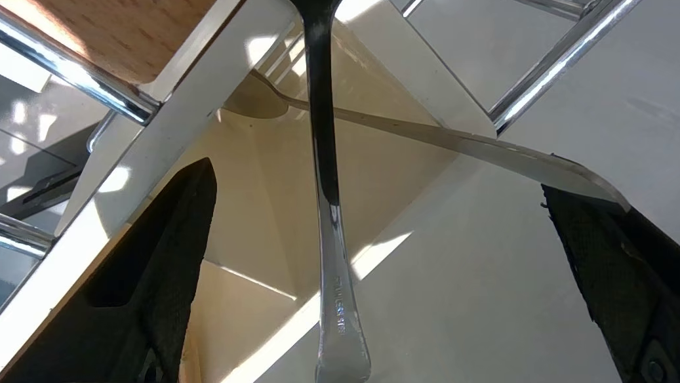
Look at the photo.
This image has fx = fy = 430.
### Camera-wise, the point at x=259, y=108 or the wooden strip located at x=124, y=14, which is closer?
wooden strip located at x=124, y=14

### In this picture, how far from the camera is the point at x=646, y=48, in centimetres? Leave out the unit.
14.5

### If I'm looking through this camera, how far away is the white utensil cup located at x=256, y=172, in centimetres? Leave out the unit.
19.1

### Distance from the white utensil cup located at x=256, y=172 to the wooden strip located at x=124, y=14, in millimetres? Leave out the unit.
111

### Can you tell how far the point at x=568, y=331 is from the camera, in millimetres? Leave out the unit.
125

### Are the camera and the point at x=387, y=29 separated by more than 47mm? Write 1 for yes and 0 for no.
1

